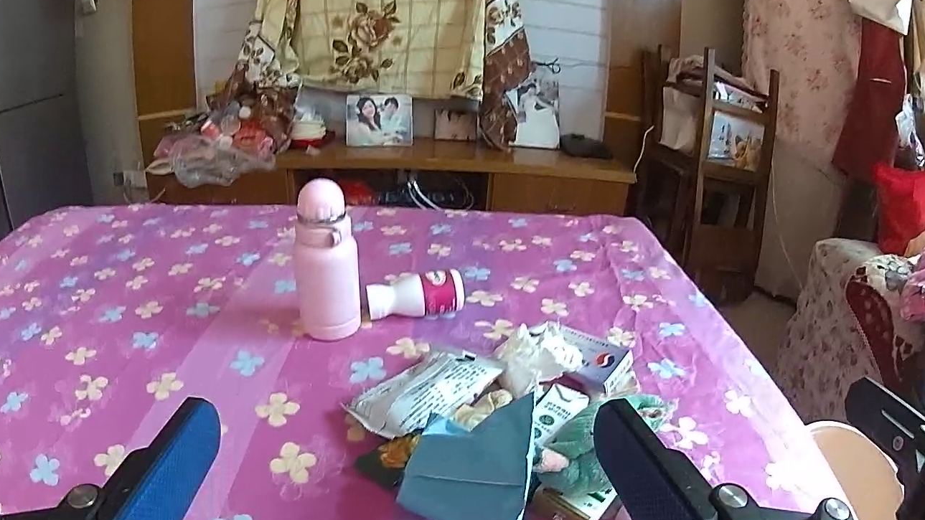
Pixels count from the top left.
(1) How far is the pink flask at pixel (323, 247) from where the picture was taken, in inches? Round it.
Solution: The pink flask at pixel (323, 247) sits about 17 inches away.
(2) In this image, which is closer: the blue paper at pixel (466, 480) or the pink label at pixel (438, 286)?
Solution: The blue paper is nearer.
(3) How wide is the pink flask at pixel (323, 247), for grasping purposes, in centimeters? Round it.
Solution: Just about 7 centimeters.
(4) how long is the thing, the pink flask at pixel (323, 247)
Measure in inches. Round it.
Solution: About 7 inches.
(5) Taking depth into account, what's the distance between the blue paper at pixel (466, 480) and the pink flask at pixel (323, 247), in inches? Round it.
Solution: Around 10 inches.
